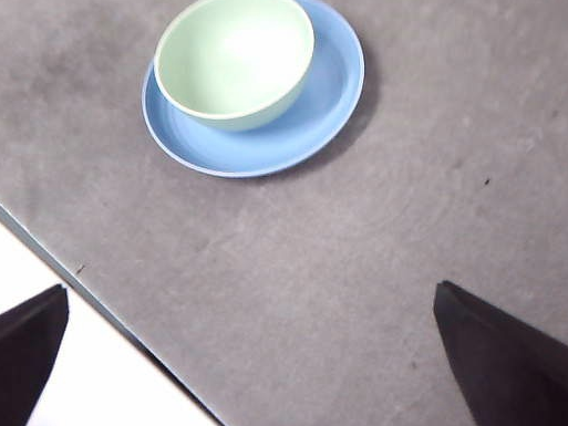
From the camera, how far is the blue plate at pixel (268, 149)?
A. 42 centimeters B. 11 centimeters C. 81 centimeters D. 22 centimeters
A.

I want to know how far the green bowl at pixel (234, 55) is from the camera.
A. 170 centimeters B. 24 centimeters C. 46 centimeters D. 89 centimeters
C.

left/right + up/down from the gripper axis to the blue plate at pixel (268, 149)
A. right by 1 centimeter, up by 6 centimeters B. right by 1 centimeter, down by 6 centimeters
B.

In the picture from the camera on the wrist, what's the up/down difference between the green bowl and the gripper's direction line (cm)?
up by 1 centimeter

